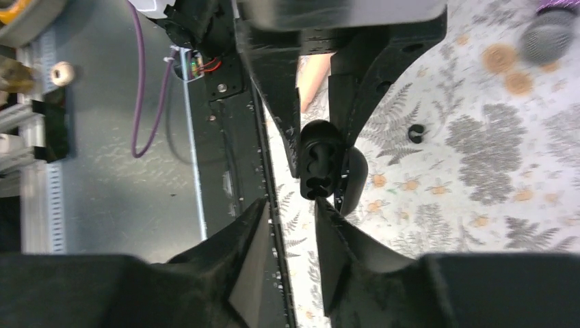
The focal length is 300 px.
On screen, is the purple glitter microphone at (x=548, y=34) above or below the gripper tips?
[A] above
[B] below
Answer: [A] above
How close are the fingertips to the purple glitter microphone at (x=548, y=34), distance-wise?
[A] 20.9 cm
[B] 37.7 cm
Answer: [B] 37.7 cm
